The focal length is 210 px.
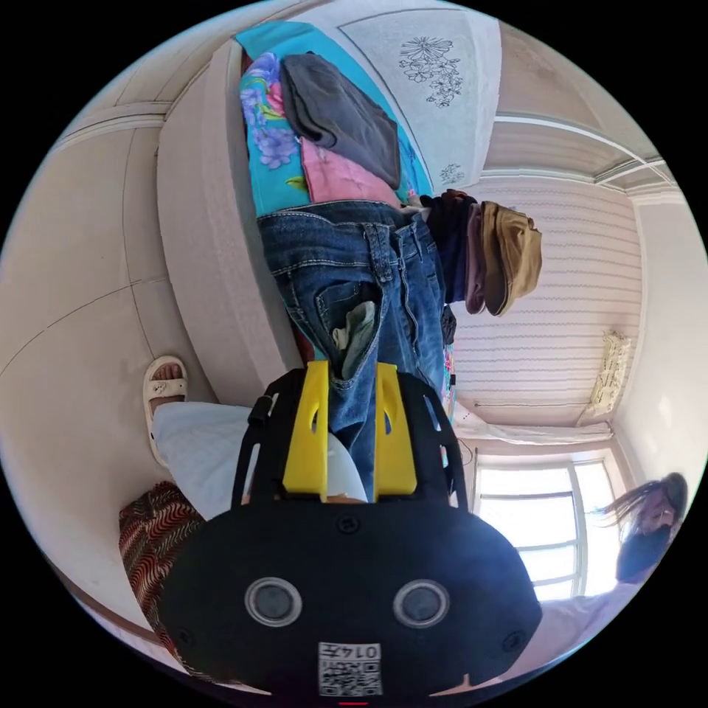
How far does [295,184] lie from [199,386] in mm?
558

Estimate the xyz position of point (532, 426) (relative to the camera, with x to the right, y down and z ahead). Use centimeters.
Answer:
(205.3, 76.8, 185.7)

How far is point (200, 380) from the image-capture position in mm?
489

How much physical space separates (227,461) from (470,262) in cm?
53.0

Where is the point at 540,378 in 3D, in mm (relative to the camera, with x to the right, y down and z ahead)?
(1911, 183, 1669)

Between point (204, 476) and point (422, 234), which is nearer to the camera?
point (204, 476)

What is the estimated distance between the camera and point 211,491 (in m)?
0.167

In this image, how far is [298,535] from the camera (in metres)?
0.042

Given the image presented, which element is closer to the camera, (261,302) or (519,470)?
(261,302)

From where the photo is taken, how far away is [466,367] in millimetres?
2033

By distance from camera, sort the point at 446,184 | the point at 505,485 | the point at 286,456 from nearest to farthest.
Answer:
the point at 286,456
the point at 446,184
the point at 505,485

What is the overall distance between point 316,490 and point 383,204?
12.31 inches

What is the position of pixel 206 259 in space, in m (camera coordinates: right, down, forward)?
(-0.208, -0.141, 0.223)

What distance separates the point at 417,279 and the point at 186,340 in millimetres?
598

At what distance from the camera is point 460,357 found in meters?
2.018

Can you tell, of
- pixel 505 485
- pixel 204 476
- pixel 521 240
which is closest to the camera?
pixel 204 476

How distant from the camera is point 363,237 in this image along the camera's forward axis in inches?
7.77

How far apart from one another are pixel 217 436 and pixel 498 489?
101.83 inches

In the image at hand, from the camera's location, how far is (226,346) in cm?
29.9

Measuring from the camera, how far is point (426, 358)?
0.405 metres

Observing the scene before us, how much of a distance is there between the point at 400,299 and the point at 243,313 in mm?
207

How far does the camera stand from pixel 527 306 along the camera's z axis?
1.480 metres

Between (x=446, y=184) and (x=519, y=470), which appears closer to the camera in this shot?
(x=446, y=184)
